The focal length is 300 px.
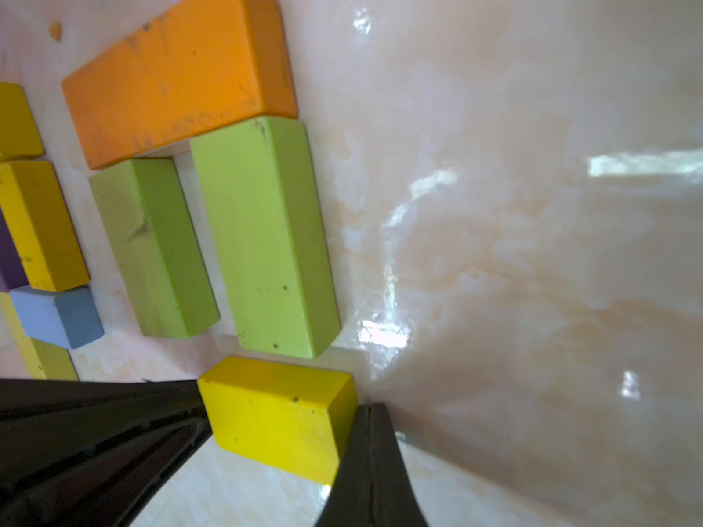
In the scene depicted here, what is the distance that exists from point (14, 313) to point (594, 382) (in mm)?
296

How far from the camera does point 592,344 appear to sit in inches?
2.54

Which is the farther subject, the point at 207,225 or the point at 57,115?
the point at 57,115

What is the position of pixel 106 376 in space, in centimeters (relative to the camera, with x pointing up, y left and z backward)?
(-6.5, 15.2, -19.2)

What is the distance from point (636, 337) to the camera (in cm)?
6.0

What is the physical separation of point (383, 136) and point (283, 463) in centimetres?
10.3

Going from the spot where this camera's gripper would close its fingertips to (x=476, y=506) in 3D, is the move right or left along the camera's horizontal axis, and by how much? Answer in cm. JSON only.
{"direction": "right", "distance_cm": 3.4}

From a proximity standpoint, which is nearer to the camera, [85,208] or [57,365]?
[85,208]

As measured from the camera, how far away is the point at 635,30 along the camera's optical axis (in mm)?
49

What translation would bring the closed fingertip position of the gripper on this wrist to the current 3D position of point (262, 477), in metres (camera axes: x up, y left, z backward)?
(-0.044, 0.046, -0.045)

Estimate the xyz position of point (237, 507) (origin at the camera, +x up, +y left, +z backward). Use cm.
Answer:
(-11.9, 5.9, -15.9)

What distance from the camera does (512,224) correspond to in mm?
66

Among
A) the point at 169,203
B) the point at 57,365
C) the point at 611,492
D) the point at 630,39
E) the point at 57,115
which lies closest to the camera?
the point at 630,39

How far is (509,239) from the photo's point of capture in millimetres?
67

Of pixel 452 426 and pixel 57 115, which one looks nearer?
pixel 452 426

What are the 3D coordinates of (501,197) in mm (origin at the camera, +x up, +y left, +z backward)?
(14, -34, -65)

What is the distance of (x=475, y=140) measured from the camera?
6.4 cm

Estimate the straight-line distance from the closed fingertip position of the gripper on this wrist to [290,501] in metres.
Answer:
0.072

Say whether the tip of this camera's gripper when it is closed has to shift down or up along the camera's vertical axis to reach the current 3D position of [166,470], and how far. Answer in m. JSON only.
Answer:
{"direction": "down", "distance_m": 0.020}

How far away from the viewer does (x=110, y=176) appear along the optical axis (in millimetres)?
108

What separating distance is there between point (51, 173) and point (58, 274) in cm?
4.7

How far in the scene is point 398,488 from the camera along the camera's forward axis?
0.211 feet

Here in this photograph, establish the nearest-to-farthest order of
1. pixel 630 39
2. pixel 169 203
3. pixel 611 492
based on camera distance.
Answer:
pixel 630 39
pixel 611 492
pixel 169 203

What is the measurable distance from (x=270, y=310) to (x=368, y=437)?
1.66 inches

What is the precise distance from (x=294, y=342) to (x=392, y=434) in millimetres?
36

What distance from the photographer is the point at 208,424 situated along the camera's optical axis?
0.398 feet

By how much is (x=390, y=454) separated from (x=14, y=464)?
93mm
